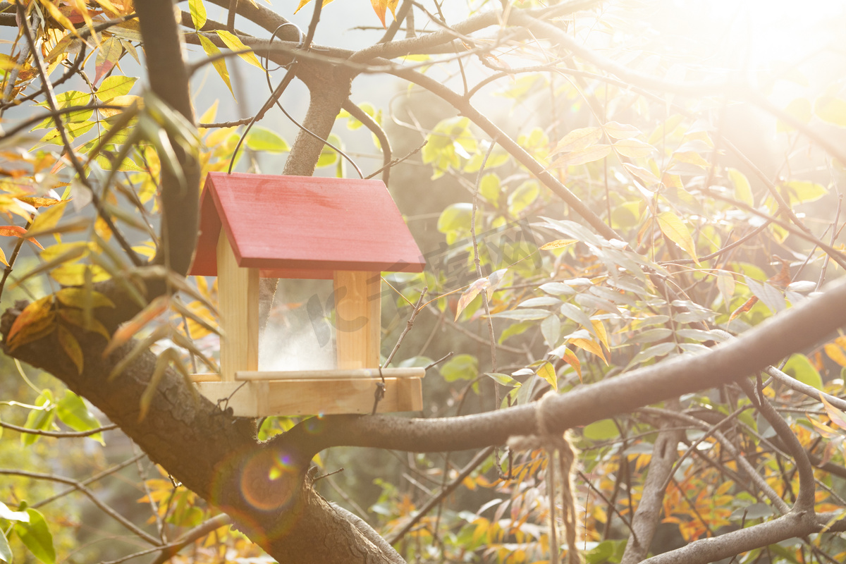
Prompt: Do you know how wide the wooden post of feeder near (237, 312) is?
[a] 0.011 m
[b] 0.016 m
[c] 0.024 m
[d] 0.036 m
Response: [d] 0.036 m

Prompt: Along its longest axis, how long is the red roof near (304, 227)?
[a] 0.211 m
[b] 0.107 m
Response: [a] 0.211 m

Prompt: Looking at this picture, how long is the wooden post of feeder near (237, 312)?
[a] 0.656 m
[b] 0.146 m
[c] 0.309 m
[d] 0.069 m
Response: [b] 0.146 m

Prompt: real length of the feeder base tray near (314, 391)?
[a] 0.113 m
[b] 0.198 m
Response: [b] 0.198 m

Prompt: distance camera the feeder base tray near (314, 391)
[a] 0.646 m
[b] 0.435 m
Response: [a] 0.646 m

